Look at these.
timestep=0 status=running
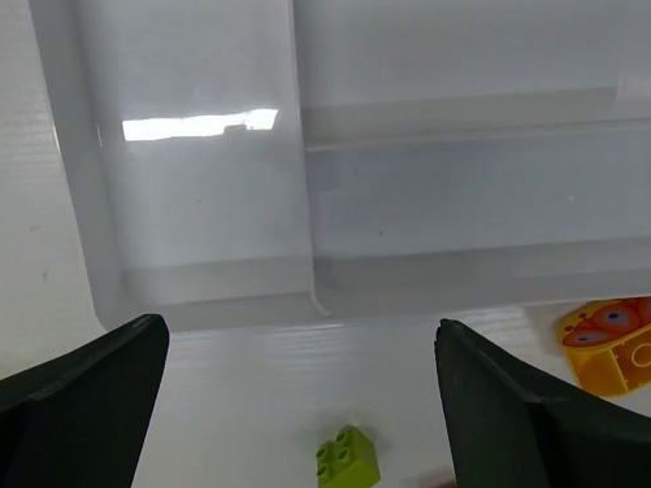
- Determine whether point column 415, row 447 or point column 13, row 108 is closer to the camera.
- point column 13, row 108
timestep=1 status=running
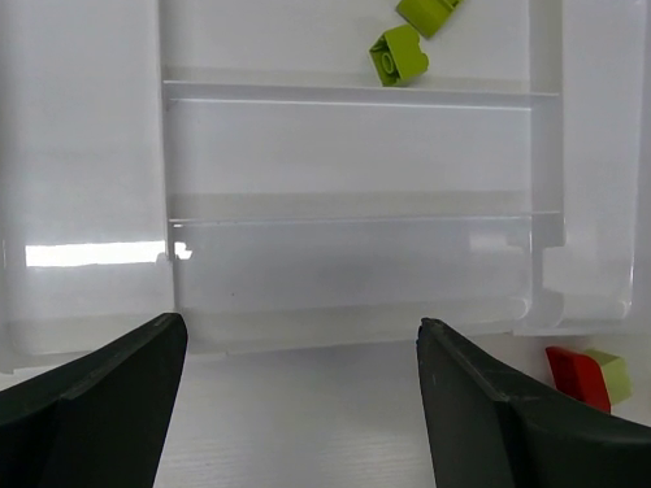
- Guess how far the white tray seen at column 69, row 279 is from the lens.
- 31.5 cm
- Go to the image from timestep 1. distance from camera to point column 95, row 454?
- 9.0 cm
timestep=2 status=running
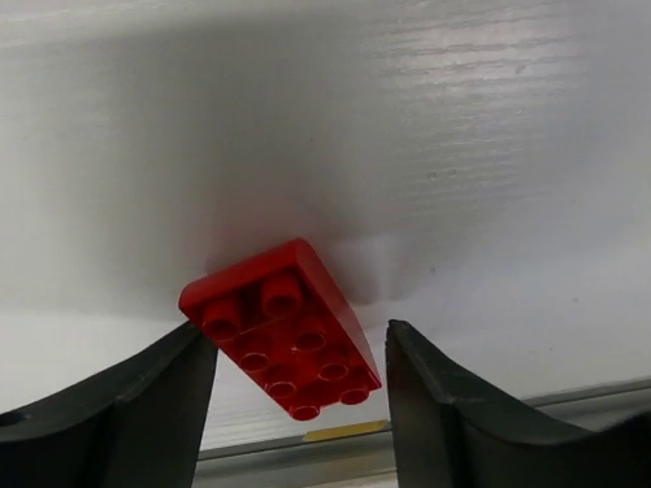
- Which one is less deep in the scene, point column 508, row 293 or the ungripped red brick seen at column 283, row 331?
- the ungripped red brick seen at column 283, row 331
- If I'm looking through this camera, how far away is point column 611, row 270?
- 16.3 cm
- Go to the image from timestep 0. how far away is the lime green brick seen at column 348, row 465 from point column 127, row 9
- 25.8 cm
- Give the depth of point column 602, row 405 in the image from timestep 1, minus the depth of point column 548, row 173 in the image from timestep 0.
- 10.0 cm
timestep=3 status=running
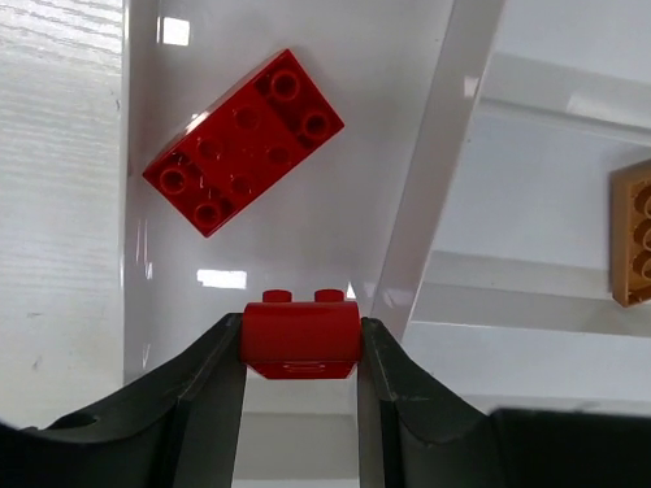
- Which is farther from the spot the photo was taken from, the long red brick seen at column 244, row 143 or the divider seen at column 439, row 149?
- the divider
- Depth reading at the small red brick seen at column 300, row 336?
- 13.0 cm
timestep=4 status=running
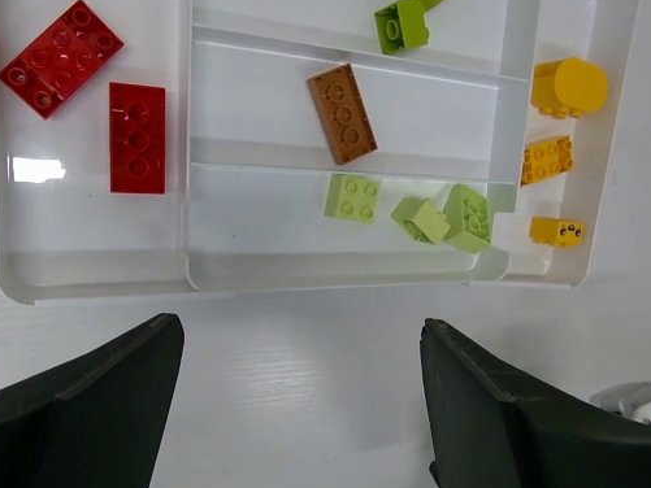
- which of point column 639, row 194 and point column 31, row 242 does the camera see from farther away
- point column 639, row 194
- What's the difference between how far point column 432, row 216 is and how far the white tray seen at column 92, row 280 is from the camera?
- 6.7 cm
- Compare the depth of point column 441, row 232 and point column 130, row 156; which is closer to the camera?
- point column 130, row 156
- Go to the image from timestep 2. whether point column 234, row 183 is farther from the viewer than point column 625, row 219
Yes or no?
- no
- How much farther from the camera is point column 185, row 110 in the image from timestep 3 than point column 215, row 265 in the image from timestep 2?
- 4.2 cm
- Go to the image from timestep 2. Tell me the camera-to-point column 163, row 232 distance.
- 12.9 cm
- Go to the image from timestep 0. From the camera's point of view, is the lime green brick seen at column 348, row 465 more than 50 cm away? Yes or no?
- no
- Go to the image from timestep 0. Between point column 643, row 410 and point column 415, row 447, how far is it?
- 14.3 cm
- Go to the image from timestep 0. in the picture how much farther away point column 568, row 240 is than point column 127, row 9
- 3.8 cm
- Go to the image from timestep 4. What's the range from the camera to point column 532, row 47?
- 40.7 cm
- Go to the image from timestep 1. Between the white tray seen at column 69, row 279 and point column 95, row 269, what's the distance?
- 1.7 cm
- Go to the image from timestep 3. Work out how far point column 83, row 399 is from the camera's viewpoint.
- 22.8 cm
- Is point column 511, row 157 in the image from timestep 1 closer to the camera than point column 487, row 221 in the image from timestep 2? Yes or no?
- no
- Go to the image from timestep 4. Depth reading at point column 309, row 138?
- 37.1 cm
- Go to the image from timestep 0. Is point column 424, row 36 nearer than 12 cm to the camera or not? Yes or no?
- no
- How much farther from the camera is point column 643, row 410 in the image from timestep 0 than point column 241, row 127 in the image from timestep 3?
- 14.4 cm
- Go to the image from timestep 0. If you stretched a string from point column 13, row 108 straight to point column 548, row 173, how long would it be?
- 26.9 cm
